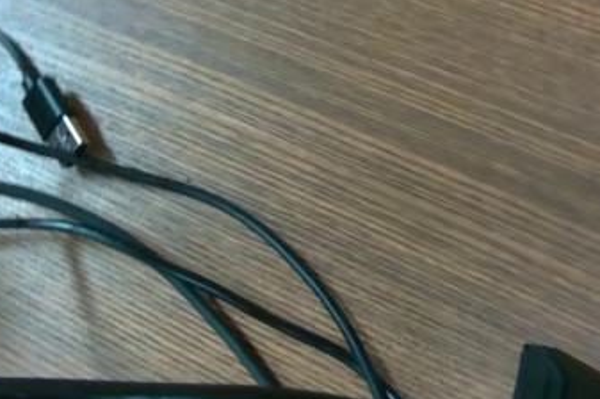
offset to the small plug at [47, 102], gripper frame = 0.07 metres left, 0.01 metres up, 0.11 metres forward
